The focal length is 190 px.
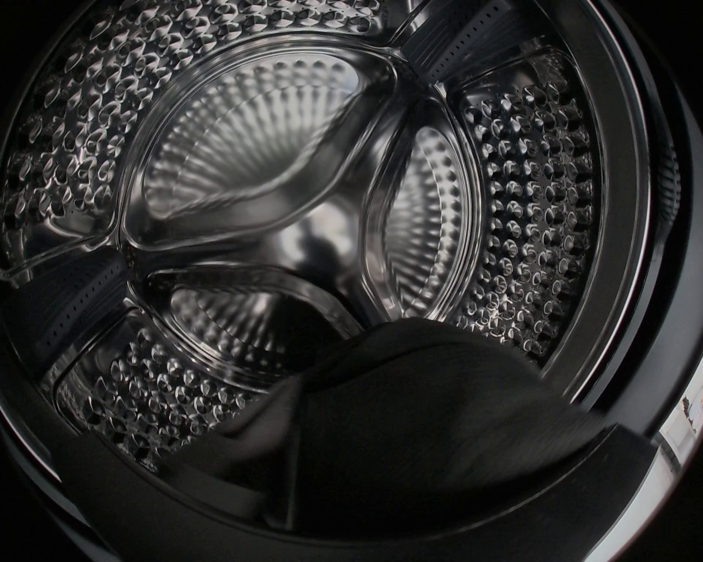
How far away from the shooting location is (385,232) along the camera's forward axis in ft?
0.69

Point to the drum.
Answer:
(257, 146)
